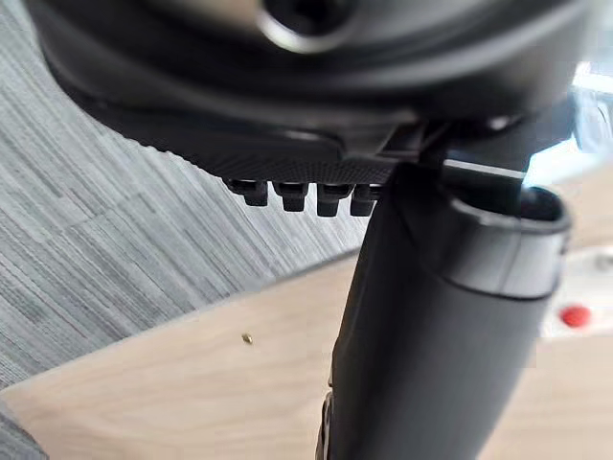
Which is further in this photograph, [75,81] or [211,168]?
[211,168]

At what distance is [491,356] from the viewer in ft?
0.139

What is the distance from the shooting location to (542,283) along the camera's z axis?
0.131 ft

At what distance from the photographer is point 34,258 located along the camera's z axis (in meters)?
0.623

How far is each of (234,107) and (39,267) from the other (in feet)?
2.770

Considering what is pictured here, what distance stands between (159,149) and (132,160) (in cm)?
98.8

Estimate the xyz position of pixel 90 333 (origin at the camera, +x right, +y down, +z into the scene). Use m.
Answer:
(-0.534, 0.207, 0.663)

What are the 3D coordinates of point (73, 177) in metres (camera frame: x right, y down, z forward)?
(-0.630, -0.173, 0.726)

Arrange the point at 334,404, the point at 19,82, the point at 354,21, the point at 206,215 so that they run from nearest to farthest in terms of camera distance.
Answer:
the point at 354,21
the point at 334,404
the point at 19,82
the point at 206,215

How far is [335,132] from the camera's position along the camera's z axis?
0.048 metres

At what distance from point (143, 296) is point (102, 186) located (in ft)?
1.048

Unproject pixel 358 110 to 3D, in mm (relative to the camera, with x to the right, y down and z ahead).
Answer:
(6, -21, 44)

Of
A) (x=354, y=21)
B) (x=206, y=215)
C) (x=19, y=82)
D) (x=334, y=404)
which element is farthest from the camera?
(x=206, y=215)

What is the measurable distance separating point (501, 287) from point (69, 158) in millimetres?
989

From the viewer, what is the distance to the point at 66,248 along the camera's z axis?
674 mm

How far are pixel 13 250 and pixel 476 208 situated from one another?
34.61 inches

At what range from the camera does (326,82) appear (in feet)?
0.135

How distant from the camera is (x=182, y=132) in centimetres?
5.2

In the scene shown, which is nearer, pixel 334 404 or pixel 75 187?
pixel 334 404

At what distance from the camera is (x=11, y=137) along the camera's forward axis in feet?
2.115

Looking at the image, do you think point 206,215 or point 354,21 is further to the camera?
point 206,215

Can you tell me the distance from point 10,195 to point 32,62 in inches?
15.11

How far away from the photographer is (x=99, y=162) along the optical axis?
78.6 centimetres
